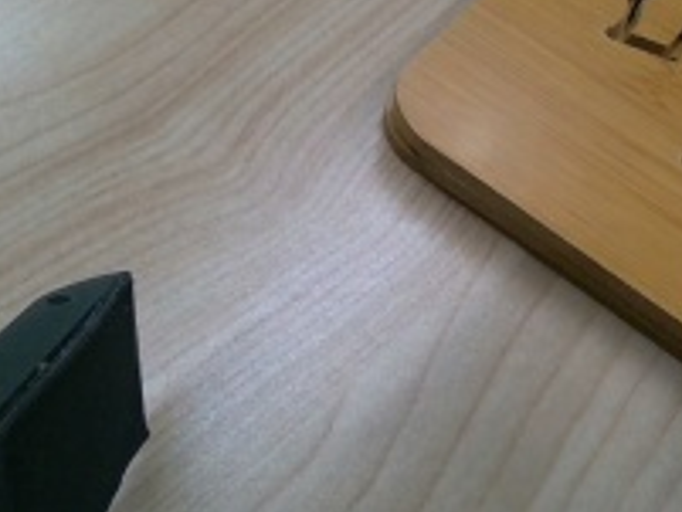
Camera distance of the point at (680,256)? 5.2 in.
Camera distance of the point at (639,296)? 5.0 in.
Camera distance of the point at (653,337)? 5.1 in.
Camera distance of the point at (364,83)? 6.0 in.
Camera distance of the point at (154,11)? 6.1 in.
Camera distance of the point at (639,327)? 5.1 in.
